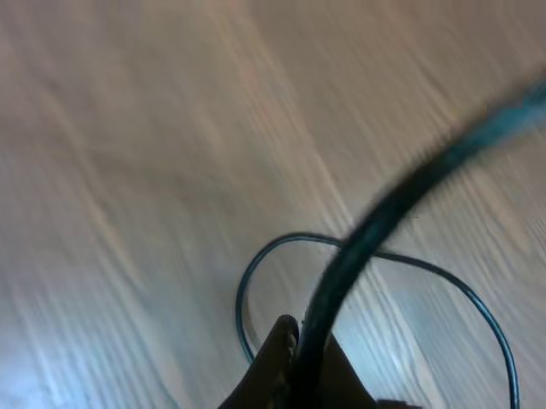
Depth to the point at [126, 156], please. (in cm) 29.5
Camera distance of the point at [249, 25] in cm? 31.7
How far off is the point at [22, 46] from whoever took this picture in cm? 31.0
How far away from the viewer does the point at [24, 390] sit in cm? 26.4
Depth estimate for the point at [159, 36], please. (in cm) 31.4
